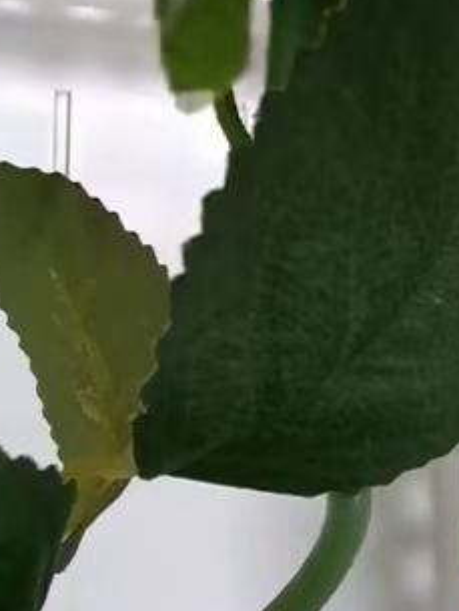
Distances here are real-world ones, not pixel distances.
Q: Checking: how far is the point at [33, 45] from the point at [341, 113]?
A: 8.3 in
Q: Depth to the point at [403, 481], please.
A: 10.5 in
Q: Which is at less depth: the point at [33, 45] or the point at [341, 113]?
A: the point at [341, 113]
Q: Would you say the point at [451, 483] sits under 25 in away from the camera?
A: yes
